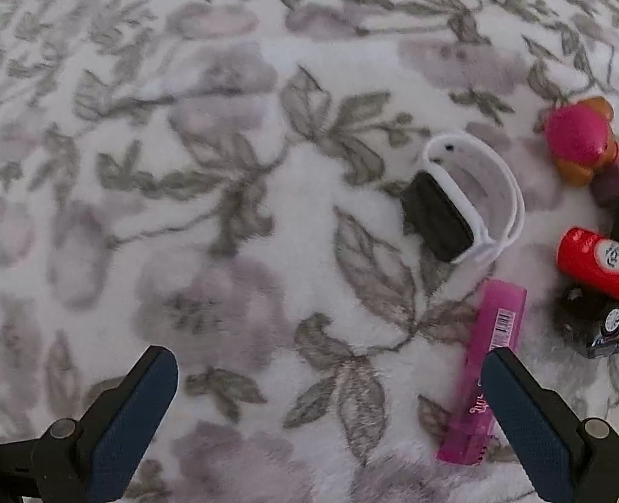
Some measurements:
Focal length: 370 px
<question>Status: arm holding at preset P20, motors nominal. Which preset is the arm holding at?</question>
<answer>The arm is holding at preset P20.</answer>
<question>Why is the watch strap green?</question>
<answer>The watch strap is actually white, not green.</answer>
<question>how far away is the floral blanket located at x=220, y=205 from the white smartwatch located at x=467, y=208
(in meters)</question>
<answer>0.108 m.</answer>
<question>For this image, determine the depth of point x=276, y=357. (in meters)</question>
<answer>0.150 m.</answer>
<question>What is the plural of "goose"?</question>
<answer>Geese</answer>
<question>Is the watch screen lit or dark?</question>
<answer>The watch screen is dark.</answer>
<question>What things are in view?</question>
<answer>Smartwatch, pink tube, small toy, red item, black item, floral blanket, gripper fingers</answer>
